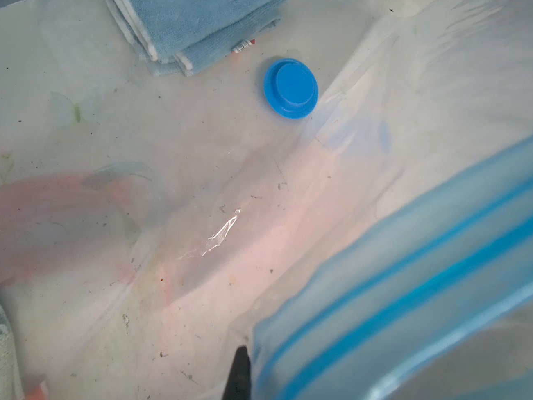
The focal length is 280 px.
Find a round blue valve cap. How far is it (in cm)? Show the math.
Position in the image: (291, 84)
Opposite edges: (291, 58), (291, 118)
Span in the image = 118 − 58 = 60 px
True span ≈ 5.2 cm
Depth = focal length × true span / span in the image = 280 × 5.2 / 60 = 24.3 cm
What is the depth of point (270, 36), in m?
0.270
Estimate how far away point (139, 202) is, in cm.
22.2
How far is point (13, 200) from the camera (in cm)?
21.1
